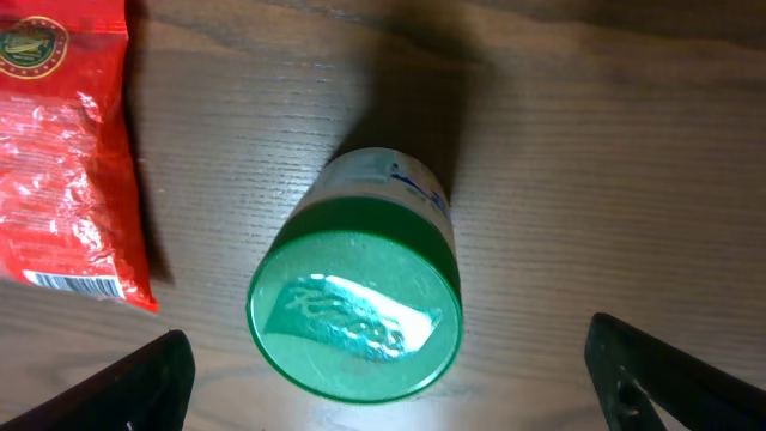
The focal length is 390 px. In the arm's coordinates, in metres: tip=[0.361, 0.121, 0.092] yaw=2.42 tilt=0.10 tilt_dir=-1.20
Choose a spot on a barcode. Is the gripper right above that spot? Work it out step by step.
Barcode: at (97, 286)
Spot straight below the gripper: (384, 317)
Error right in the image ≈ -0.151 m
Error up in the image ≈ -0.039 m, after correcting for the viewing angle (in raw pixels, the point is above the landing spot)
Image right, in the arm's axes = (cos(yaw), sin(yaw)) = (cos(2.42), sin(2.42)) = (-0.751, 0.661)
Image up, in the arm's axes = (-sin(yaw), cos(yaw)) = (-0.661, -0.751)
Move = error right · image right + error up · image up = -0.151 · (-0.751, 0.661) + (-0.039) · (-0.661, -0.751) = (0.139, -0.071) m
Goal = tip + move = (0.361, 0.121) + (0.139, -0.071) = (0.500, 0.050) m
Length of the move = √(0.139² + (-0.071)²) = 0.156 m
Lined up (within 0.02 m)? 0.156 ≥ 0.02, so no
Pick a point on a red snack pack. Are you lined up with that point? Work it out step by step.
Red snack pack: at (70, 225)
Spot straight below the gripper: (384, 317)
Error right in the image ≈ -0.149 m
Error up in the image ≈ -0.003 m
Image right, in the arm's axes = (cos(yaw), sin(yaw)) = (cos(2.42), sin(2.42)) = (-0.751, 0.661)
Image up, in the arm's axes = (-sin(yaw), cos(yaw)) = (-0.661, -0.751)
Move = error right · image right + error up · image up = -0.149 · (-0.751, 0.661) + (-0.003) · (-0.661, -0.751) = (0.114, -0.096) m
Goal = tip + move = (0.361, 0.121) + (0.114, -0.096) = (0.475, 0.025) m
Length of the move = √(0.114² + (-0.096)²) = 0.149 m
Lined up (within 0.02 m)? 0.149 ≥ 0.02, so no
